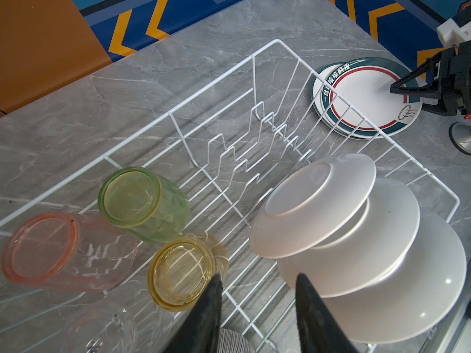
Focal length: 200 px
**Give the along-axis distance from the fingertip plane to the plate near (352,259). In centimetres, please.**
The remaining forward travel before the fingers are even with the plate near (352,259) is 7.1 cm.

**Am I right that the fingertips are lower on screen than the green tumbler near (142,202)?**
Yes.

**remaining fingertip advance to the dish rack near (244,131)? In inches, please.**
Projected onto the approach axis, the distance from the fingertips to the dish rack near (244,131) comes to 12.3 in.

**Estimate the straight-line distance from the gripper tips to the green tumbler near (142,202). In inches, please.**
The green tumbler near (142,202) lies roughly 6.7 in from the fingertips.

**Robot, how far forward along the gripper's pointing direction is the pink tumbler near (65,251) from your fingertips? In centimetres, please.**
For the fingertips to be even with the pink tumbler near (65,251), the arm must advance 7.8 cm.

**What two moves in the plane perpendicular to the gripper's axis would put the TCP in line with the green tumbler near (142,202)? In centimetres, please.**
Aligning the claw with the green tumbler near (142,202) in the tool frame takes 12.3 cm left and 3.3 cm down.

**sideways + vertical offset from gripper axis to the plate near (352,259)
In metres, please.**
The in-plane displacement from the gripper axis to the plate near (352,259) amounts to 0.090 m right and 0.065 m down.

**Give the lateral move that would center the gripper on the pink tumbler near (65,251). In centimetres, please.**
Measured sideways from the fingers, the position of the pink tumbler near (65,251) is 18.3 cm left.

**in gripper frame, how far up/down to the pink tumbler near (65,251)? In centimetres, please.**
The up/down move of the end effector in its own frame that lines it up with the pink tumbler near (65,251) is 5.9 cm down.

